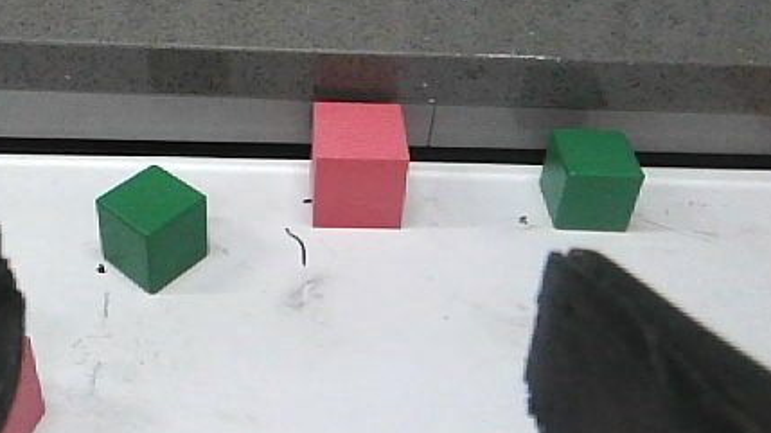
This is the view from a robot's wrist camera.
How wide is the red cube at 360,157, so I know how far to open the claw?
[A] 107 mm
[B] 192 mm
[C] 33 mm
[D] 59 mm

D

